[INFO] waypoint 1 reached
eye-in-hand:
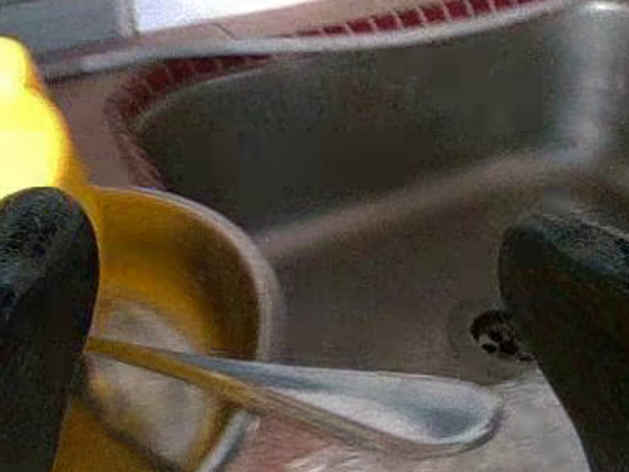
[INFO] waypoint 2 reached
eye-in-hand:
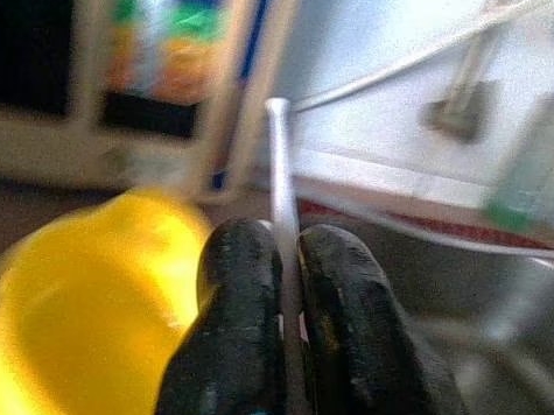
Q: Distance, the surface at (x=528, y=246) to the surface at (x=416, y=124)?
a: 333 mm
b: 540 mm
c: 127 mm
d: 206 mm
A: d
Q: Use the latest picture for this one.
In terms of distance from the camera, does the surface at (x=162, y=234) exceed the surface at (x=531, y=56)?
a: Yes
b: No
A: b
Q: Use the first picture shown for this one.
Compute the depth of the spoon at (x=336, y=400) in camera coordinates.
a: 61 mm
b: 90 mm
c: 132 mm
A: c
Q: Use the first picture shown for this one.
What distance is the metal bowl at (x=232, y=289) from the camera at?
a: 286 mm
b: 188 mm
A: b
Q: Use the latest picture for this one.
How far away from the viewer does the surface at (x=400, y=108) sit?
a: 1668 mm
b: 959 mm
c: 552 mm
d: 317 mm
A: c
